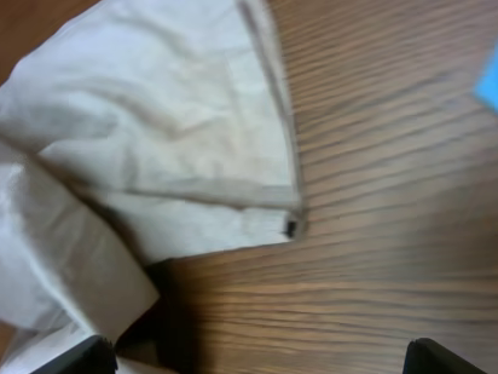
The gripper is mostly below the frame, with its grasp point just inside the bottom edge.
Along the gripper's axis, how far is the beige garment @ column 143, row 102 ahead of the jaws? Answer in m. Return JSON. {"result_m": 0.254}
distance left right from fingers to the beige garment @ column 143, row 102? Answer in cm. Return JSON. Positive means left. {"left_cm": 9.6}
